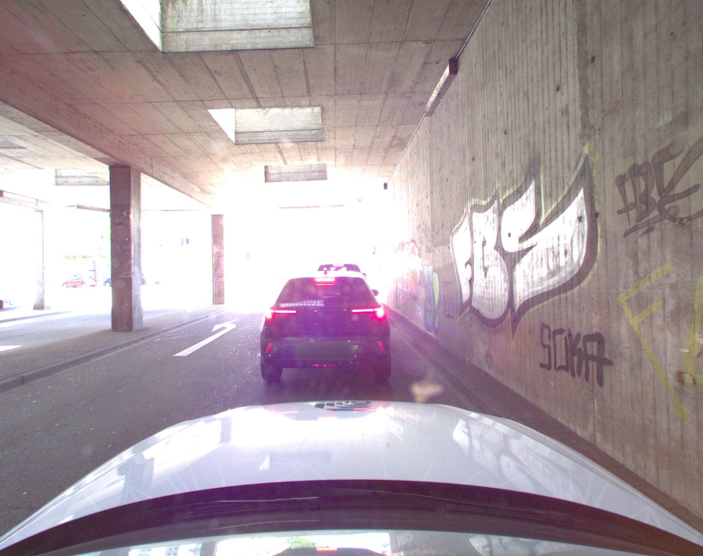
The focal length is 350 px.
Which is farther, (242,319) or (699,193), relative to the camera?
(242,319)

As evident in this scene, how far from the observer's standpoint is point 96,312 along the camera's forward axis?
48.2 ft

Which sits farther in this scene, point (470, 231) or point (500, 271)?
point (470, 231)

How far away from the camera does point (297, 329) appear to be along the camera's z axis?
438cm

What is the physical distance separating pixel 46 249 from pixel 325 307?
17.4 m

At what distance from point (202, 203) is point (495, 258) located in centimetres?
1153

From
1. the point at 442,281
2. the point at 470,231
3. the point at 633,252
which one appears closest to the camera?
the point at 633,252

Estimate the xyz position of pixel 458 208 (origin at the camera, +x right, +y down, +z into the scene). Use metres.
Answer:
(1.76, -1.14, 5.80)

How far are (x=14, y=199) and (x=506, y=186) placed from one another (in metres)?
18.4

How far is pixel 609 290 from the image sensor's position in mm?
2703

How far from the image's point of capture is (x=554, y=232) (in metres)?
3.32

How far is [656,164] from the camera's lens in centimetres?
227

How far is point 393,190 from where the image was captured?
39.6 ft

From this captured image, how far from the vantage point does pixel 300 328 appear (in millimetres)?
4368

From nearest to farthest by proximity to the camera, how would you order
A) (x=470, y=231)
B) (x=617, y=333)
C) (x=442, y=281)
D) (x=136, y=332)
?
(x=617, y=333)
(x=470, y=231)
(x=442, y=281)
(x=136, y=332)

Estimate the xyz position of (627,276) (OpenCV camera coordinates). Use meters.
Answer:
(1.94, -0.02, 2.53)

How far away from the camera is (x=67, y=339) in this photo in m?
7.42

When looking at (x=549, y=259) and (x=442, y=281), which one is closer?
(x=549, y=259)

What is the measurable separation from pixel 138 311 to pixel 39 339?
2.24m

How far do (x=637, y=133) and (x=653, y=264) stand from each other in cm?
88

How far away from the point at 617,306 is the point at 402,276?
831 centimetres

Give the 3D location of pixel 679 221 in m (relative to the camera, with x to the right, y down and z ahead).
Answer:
(1.96, -0.33, 2.15)

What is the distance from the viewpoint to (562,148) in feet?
10.4
